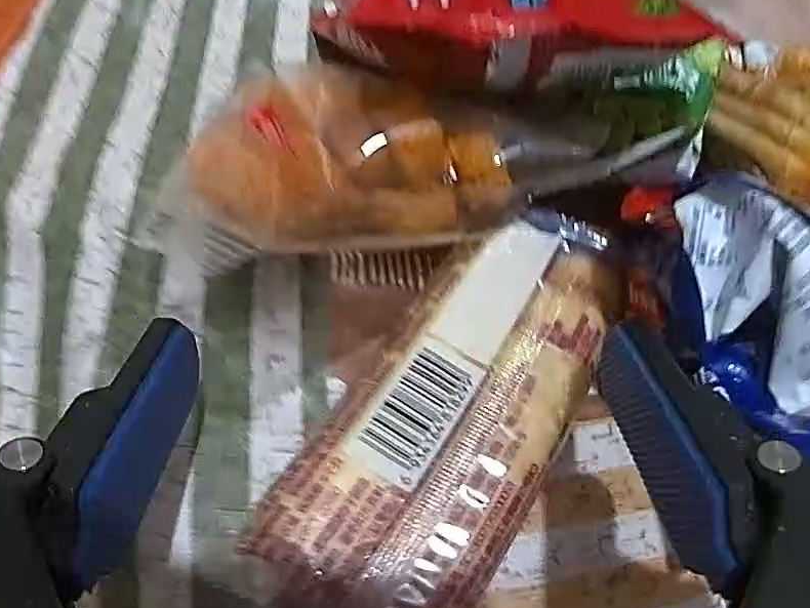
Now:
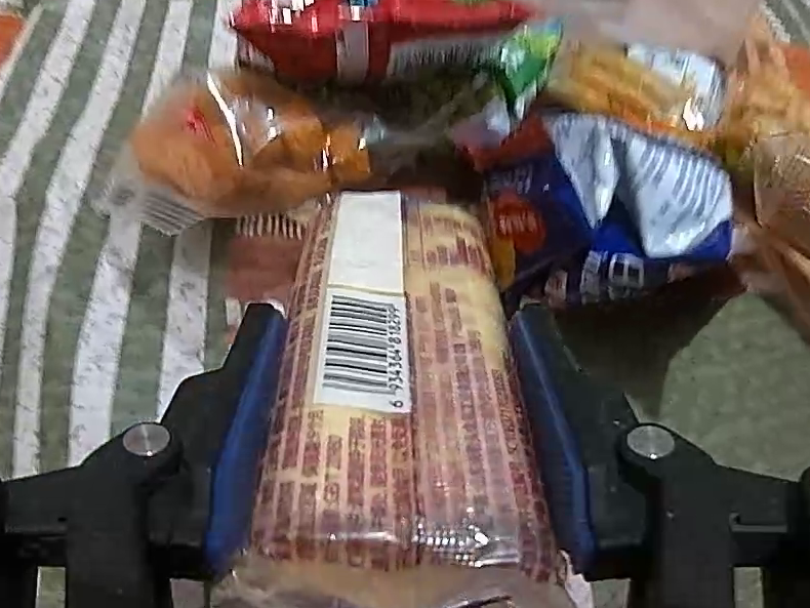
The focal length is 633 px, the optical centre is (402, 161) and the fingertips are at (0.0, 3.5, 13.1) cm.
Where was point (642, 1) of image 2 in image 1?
out of view
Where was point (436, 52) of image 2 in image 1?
[605, 65]
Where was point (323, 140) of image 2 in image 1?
[444, 149]
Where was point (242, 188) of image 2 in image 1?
[329, 213]
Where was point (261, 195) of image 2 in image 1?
[358, 224]
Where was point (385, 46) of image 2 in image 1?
[548, 56]
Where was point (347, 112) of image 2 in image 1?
[476, 114]
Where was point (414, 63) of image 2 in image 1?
[578, 75]
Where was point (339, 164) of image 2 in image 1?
[468, 178]
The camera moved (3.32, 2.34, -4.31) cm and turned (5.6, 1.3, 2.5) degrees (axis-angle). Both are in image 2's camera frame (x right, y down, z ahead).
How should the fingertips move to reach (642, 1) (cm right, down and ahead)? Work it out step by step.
Match in image 1: out of view, so can't triangulate
Depth by eye ≈ 29.3 cm
Right of the camera ≈ 12.0 cm
Down from the camera ≈ -8.0 cm
Offset = (right, down, depth) − fingertips = (12.0, -8.0, 29.3) − (0.0, 3.5, 13.1) = (12.0, -11.5, 16.2) cm
If I closed now, would that point be between the fingertips? no
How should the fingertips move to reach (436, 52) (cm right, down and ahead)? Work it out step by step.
Match in image 1: (605, 65)
Lens distortion: small
Corrected for the turn = (605, 65) rotated by (-5.6, -1.3, -2.5) degrees = (584, 120)
Disparity in x = 584 − 436 = 148 px
Pixels from centre = 584 − 402 = 182 px
Depth = (focal length × move right − pixels from centre × move ahead) / disparity = (633 × 3.32 − 182 × (-4.31)) / 148 = (2101.56 − (-784.42)) / 148 = 2885.98 / 148 = 19.5 cm
Right of the camera = (x − centre x) × depth / focal length = (436 − 402) × 19.5 / 633 = 1.0 cm
Down from the camera = (y − centre y) × depth / focal length = (52 − 161) × 19.5 / 633 = -3.4 cm
Offset = (right, down, depth) − fingertips = (1.0, -3.4, 19.5) − (0.0, 3.5, 13.1) = (1.0, -6.9, 6.4) cm
If I closed now, would that point be between the fingertips? no
